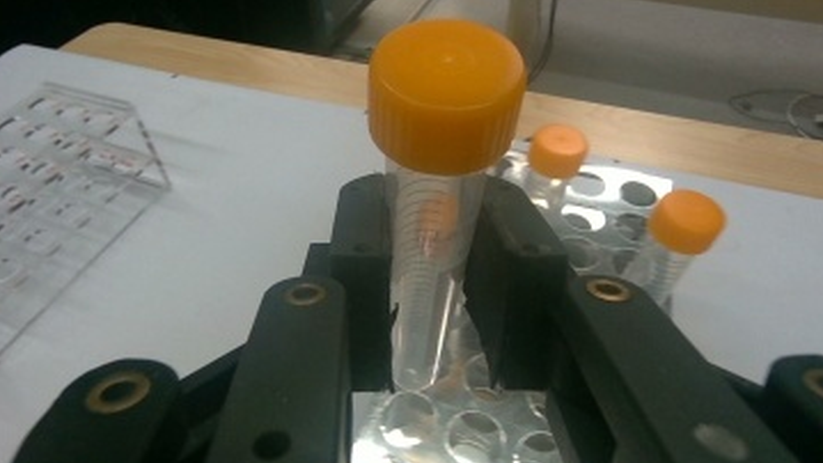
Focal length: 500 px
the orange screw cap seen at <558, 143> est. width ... 2.0 centimeters
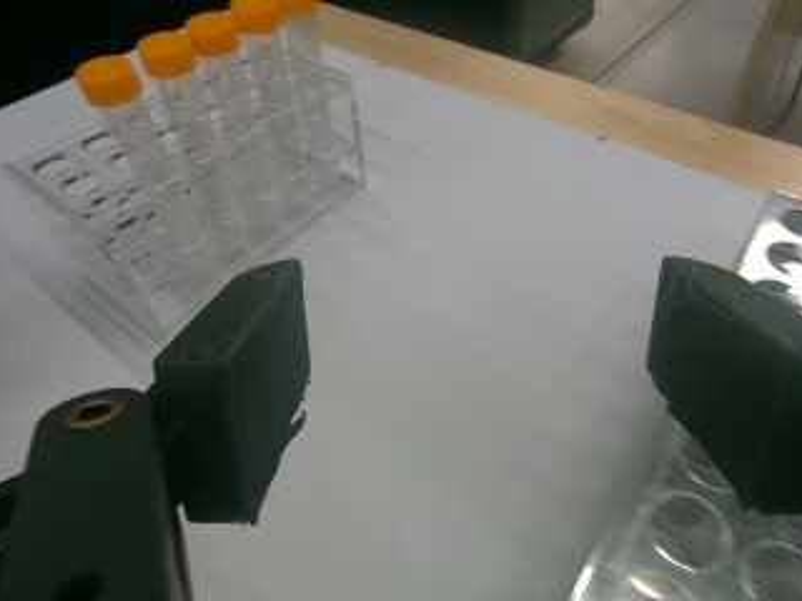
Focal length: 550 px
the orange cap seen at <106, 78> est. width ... 2.0 centimeters
